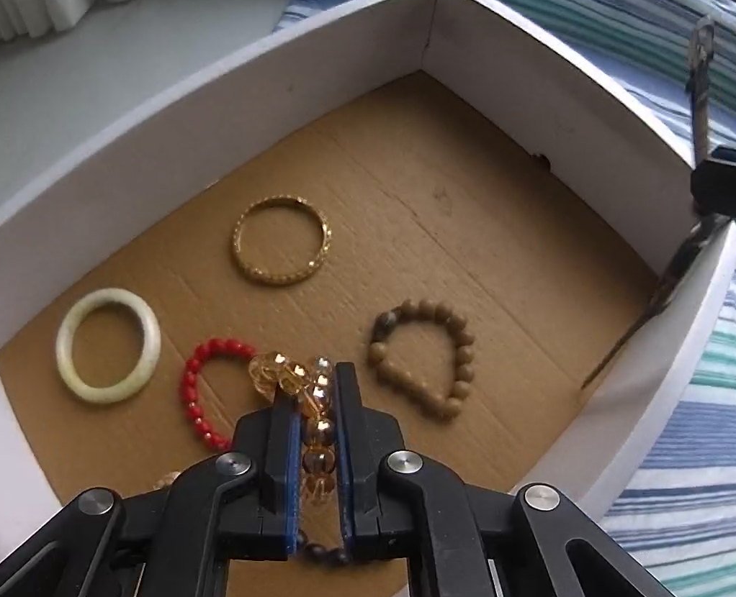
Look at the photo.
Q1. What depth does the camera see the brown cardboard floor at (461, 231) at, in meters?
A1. 0.294

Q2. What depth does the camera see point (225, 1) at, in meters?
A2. 0.392

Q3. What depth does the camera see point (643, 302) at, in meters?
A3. 0.288

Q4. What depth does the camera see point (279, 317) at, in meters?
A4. 0.261

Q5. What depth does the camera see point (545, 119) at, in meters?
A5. 0.296

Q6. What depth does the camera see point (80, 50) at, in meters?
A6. 0.356

